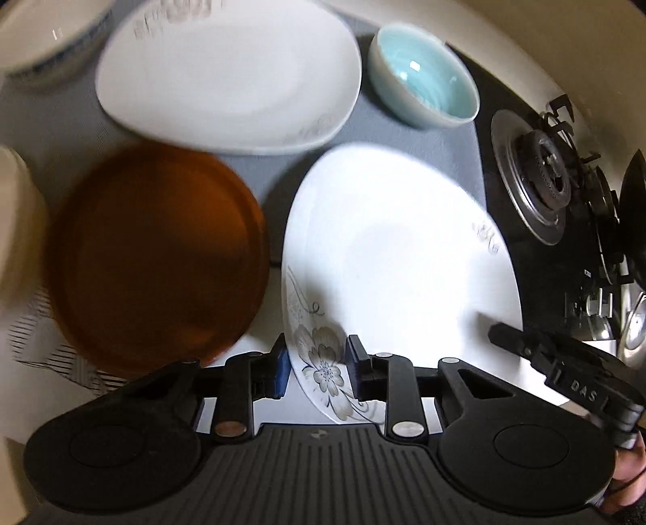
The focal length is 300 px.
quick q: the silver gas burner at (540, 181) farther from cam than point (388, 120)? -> yes
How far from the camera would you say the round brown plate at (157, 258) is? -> I'd estimate 0.163 m.
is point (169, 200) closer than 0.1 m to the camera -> no
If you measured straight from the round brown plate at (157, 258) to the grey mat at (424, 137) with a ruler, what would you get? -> roughly 0.251 m
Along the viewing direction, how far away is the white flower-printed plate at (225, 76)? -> It's 0.187 m away.
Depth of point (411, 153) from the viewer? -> Its depth is about 0.251 m.
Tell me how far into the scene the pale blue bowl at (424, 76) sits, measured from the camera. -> Somewhere near 0.257 m.
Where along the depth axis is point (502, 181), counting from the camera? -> Roughly 0.304 m from the viewpoint.
